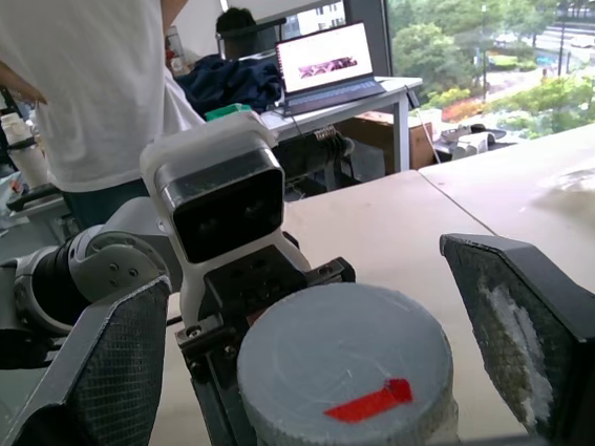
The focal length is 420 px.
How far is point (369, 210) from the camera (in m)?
0.54
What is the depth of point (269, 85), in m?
1.49
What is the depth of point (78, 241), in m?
0.26
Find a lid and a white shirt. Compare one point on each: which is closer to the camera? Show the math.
Lid: pixel (341, 362), depth: about 7.9 cm
White shirt: pixel (64, 96), depth: about 91.5 cm
Comparison: 7.9 < 91.5
Answer: lid
